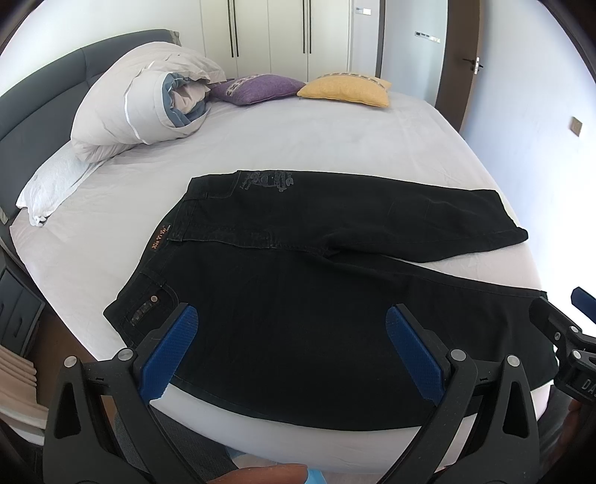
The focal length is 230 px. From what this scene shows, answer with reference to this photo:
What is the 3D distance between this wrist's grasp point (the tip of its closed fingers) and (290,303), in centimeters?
19.4

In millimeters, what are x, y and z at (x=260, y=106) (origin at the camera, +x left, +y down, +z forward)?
(167, -664, 996)

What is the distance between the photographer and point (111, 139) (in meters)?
0.585

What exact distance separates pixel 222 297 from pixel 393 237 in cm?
29.9

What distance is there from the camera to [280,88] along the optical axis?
1009mm

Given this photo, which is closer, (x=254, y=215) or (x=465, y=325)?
(x=465, y=325)

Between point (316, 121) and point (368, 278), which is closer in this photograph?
point (368, 278)

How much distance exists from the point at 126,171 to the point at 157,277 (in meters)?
0.590

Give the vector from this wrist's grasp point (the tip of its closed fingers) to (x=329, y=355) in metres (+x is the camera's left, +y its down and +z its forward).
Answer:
(-0.044, 0.111, 0.132)

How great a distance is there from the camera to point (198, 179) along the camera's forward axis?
1.695 ft

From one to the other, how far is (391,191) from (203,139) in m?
0.684

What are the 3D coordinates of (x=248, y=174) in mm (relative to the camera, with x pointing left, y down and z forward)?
(107, -153, 514)

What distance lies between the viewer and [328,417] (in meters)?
0.207

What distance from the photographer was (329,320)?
0.972ft

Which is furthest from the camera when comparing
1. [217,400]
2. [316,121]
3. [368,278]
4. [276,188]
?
[316,121]

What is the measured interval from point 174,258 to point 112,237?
260mm

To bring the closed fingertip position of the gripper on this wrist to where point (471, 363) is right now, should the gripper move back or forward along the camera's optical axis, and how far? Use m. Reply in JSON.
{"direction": "back", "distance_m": 0.075}

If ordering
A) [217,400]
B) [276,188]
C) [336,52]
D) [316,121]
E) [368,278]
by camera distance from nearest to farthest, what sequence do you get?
1. [217,400]
2. [368,278]
3. [276,188]
4. [316,121]
5. [336,52]

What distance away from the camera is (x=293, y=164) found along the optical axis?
60.3 cm

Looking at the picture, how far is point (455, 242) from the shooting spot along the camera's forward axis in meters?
0.363

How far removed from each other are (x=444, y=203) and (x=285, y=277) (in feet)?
1.257

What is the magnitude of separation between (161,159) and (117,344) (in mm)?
640

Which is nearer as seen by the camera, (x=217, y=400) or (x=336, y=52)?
(x=217, y=400)

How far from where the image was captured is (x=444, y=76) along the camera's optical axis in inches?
64.23

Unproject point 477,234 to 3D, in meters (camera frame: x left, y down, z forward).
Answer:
(-0.384, -0.011, 0.371)

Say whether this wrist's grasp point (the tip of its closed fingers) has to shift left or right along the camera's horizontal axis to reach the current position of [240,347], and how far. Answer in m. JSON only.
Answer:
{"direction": "left", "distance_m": 0.071}

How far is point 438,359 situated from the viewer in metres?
0.064
